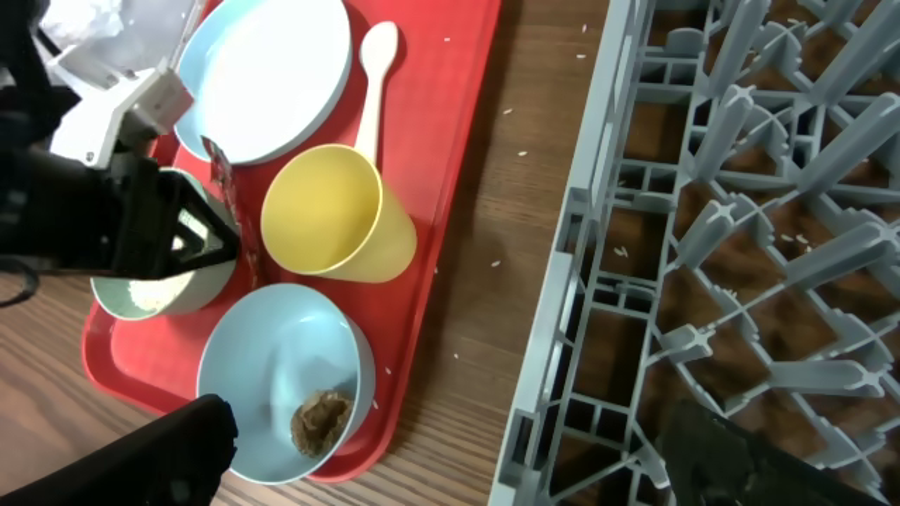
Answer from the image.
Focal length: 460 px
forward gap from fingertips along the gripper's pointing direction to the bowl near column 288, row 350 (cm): 19.3
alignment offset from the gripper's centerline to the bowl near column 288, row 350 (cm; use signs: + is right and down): (-11.3, 12.7)
